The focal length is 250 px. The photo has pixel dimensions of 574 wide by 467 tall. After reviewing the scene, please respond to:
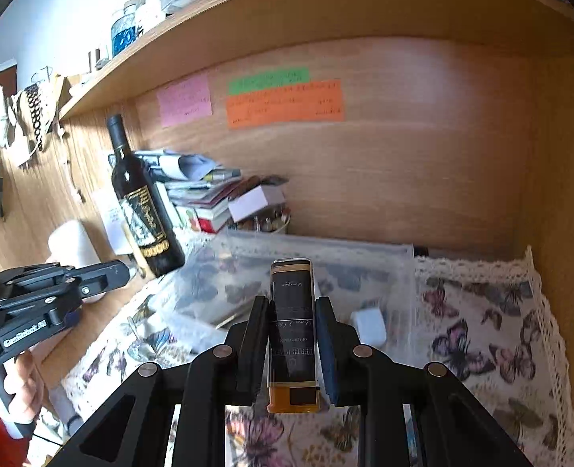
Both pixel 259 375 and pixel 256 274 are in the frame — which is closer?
pixel 259 375

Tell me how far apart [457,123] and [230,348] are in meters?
0.380

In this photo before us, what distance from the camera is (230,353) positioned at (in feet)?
0.240

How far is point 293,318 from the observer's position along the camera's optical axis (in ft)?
0.350

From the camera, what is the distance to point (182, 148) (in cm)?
47.4

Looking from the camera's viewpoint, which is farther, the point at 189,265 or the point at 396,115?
the point at 189,265

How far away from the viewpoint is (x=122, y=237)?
0.439 m

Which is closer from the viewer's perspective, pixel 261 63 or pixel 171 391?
pixel 171 391

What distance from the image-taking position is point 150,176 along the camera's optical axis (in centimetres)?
35.3

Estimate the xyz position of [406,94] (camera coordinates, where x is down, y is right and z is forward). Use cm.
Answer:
(-19.9, 16.7, 27.8)

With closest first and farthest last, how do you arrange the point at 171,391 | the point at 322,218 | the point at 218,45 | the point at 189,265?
1. the point at 171,391
2. the point at 218,45
3. the point at 189,265
4. the point at 322,218

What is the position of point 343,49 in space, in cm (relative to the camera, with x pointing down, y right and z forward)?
(-26.6, 8.0, 27.5)

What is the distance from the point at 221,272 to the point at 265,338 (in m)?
0.298

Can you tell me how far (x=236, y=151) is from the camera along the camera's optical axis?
0.434 m

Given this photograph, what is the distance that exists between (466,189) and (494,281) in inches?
5.76

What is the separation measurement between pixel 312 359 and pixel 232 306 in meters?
0.238

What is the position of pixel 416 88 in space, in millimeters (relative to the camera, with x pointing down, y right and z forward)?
(-207, 179, 267)

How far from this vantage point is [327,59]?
0.292 metres

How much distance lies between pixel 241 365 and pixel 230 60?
43.1cm

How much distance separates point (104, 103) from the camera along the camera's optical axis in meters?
0.340

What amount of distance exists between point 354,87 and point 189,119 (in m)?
0.318

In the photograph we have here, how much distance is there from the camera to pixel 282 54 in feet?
1.010

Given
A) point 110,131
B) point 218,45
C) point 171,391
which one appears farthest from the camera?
point 110,131
